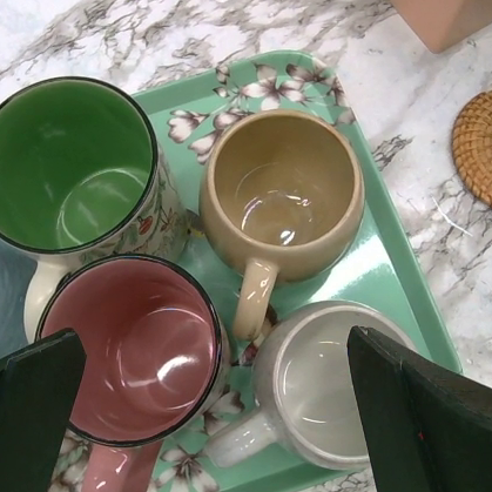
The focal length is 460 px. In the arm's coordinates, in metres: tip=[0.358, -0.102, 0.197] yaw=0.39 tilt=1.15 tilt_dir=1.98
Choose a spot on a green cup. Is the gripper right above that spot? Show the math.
Green cup: pixel (72, 183)
Spot straight below the gripper: (228, 359)
Offset right in the image ≈ -0.116 m
Offset up in the image ≈ 0.132 m
Image right, in the arm's axes = (cos(yaw), sin(yaw)) = (cos(0.39), sin(0.39)) = (0.925, 0.380)
Image up, in the arm's axes = (-sin(yaw), cos(yaw)) = (-0.380, 0.925)
Move = offset right × image right + offset up × image up = -0.116 × (0.925, 0.380) + 0.132 × (-0.380, 0.925) = (-0.157, 0.078) m
Goal = tip + move = (0.358, -0.102) + (-0.157, 0.078) = (0.201, -0.024) m
Distance to move = √((-0.157)² + 0.078²) = 0.175 m
Lined up (within 0.02 m)? 0.175 ≥ 0.02, so no
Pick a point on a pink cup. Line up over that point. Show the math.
Pink cup: pixel (150, 330)
Spot straight below the gripper: (228, 359)
Offset right in the image ≈ -0.060 m
Offset up in the image ≈ 0.030 m
Image right, in the arm's axes = (cos(yaw), sin(yaw)) = (cos(0.39), sin(0.39)) = (0.925, 0.380)
Image up, in the arm's axes = (-sin(yaw), cos(yaw)) = (-0.380, 0.925)
Move = offset right × image right + offset up × image up = -0.060 × (0.925, 0.380) + 0.030 × (-0.380, 0.925) = (-0.067, 0.005) m
Goal = tip + move = (0.358, -0.102) + (-0.067, 0.005) = (0.291, -0.097) m
Distance to move = √((-0.067)² + 0.005²) = 0.067 m
Lined up already (within 0.02 m)? 0.067 ≥ 0.02, so no
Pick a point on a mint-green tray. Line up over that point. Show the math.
Mint-green tray: pixel (379, 275)
Spot straight below the gripper: (228, 359)
Offset right in the image ≈ 0.102 m
Offset up in the image ≈ 0.068 m
Image right, in the arm's axes = (cos(yaw), sin(yaw)) = (cos(0.39), sin(0.39)) = (0.925, 0.380)
Image up, in the arm's axes = (-sin(yaw), cos(yaw)) = (-0.380, 0.925)
Move = offset right × image right + offset up × image up = 0.102 × (0.925, 0.380) + 0.068 × (-0.380, 0.925) = (0.069, 0.102) m
Goal = tip + move = (0.358, -0.102) + (0.069, 0.102) = (0.427, 0.000) m
Distance to move = √(0.069² + 0.102²) = 0.123 m
Lined up already (within 0.02 m)? 0.123 ≥ 0.02, so no
